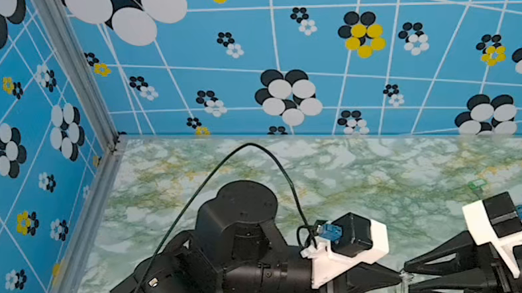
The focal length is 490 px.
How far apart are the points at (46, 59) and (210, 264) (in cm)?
77.9
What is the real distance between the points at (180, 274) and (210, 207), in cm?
7.9
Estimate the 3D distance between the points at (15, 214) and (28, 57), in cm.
30.1
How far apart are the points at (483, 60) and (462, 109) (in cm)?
13.7
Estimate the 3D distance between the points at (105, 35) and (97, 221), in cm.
40.6
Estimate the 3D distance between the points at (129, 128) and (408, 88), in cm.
70.4
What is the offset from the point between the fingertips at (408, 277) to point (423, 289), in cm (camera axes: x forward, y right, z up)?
-1.7, 1.3, -0.9
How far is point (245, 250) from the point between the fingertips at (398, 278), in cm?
18.9
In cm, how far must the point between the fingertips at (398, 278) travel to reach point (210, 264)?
21.5
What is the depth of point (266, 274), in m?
0.483
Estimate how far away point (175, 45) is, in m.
1.061
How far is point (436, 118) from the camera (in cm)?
121.8
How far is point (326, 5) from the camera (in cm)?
99.9
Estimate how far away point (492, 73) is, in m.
1.120
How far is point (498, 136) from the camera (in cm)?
123.7
